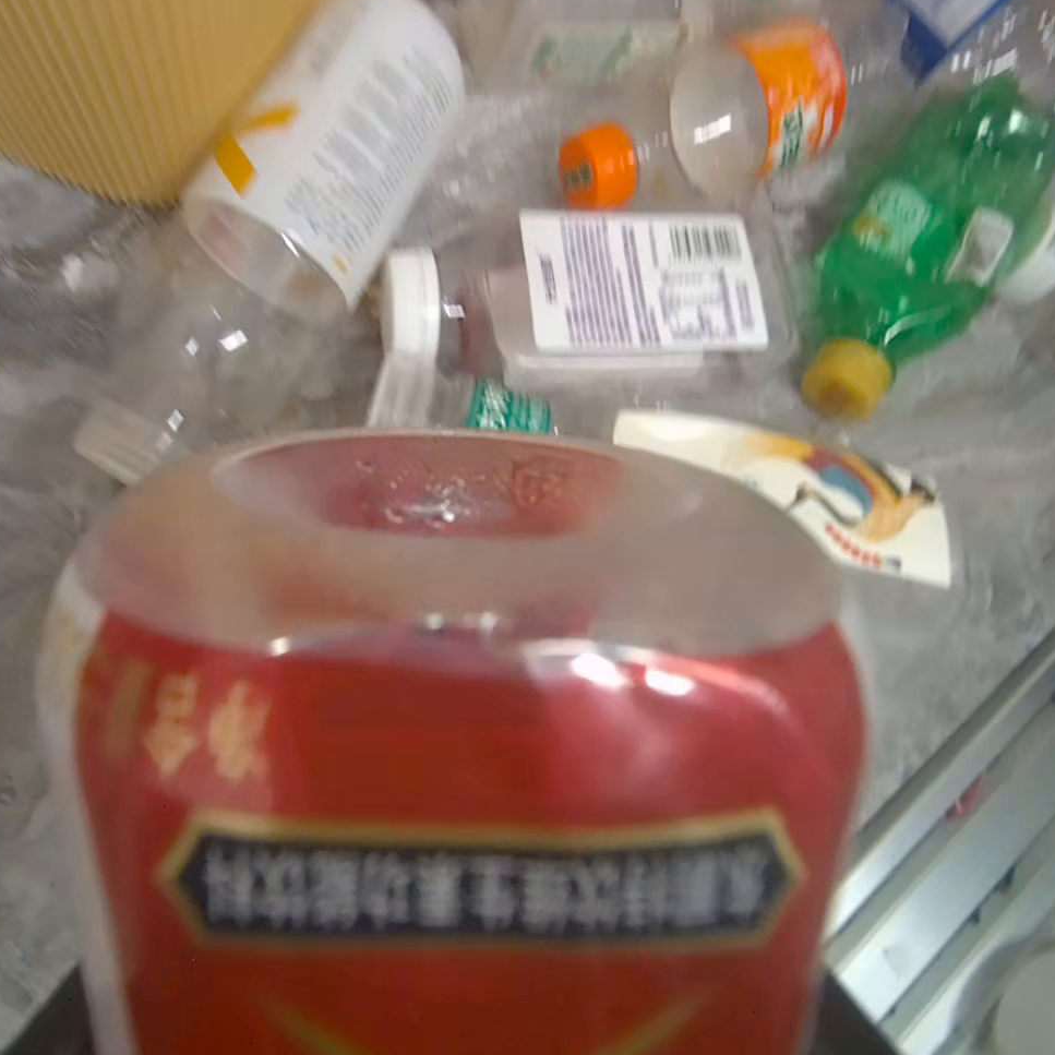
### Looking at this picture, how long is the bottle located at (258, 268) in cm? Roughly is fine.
19cm

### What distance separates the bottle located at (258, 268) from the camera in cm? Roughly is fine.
24cm

